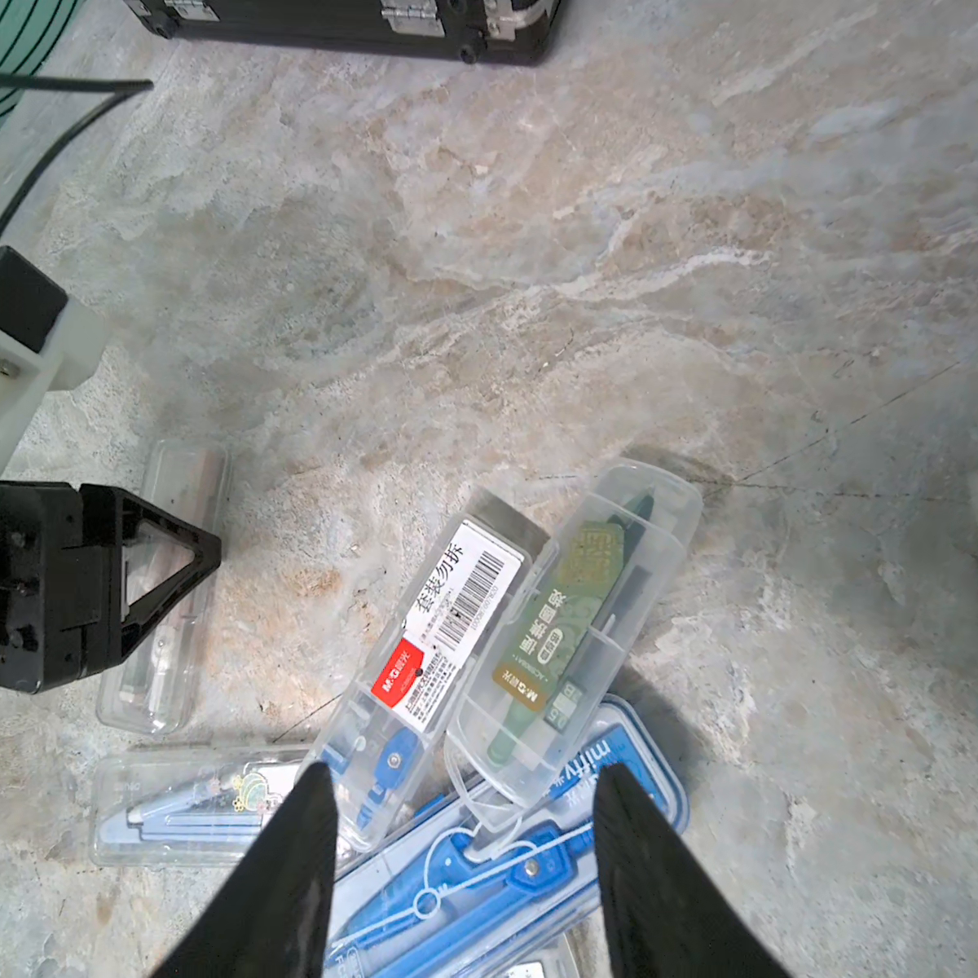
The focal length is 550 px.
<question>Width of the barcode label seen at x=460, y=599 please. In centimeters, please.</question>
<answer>3.1</answer>
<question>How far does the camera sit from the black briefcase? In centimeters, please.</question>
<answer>28.8</answer>
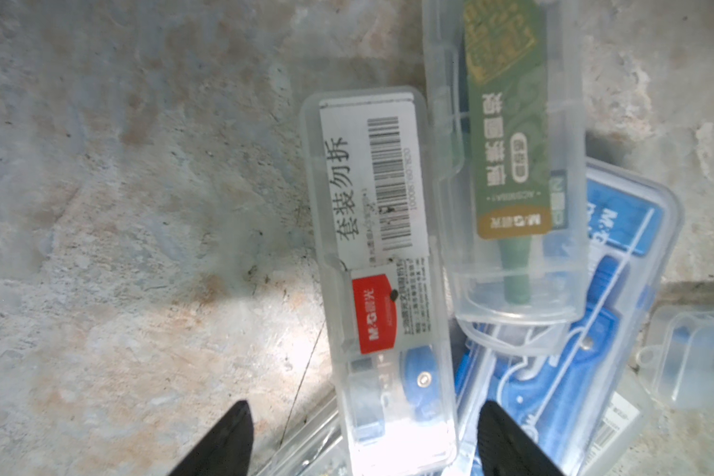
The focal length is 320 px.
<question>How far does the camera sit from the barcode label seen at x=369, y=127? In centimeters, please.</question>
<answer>10.1</answer>
